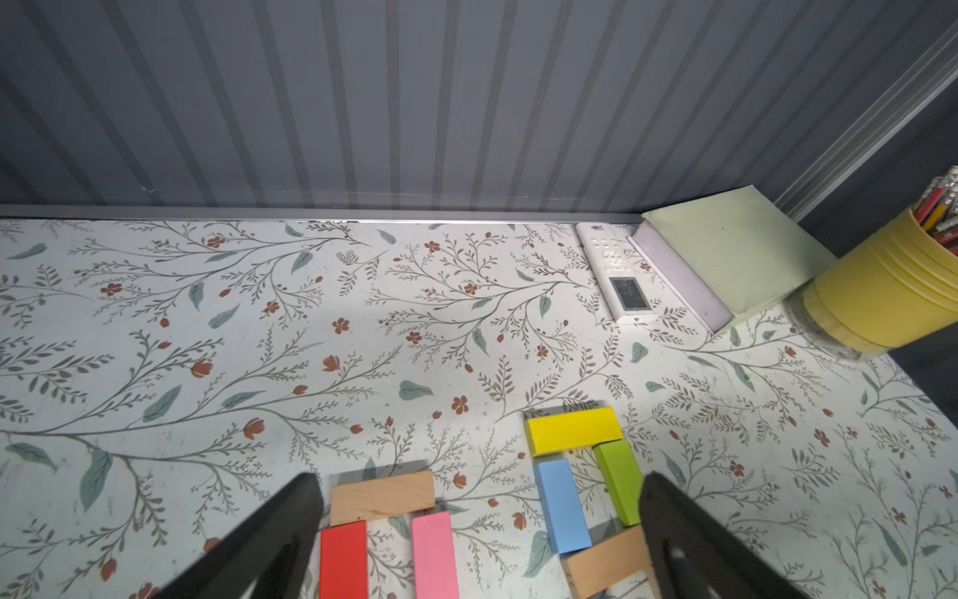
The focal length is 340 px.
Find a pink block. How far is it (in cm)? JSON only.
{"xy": [434, 556], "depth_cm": 23.7}
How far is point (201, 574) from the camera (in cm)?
6.1
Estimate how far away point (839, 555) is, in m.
0.302
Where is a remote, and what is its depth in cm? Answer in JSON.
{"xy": [626, 302], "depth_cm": 40.8}
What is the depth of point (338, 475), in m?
0.268
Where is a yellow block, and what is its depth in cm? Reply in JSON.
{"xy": [580, 429], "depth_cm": 31.1}
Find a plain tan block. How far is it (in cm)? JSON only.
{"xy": [384, 497], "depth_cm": 25.3}
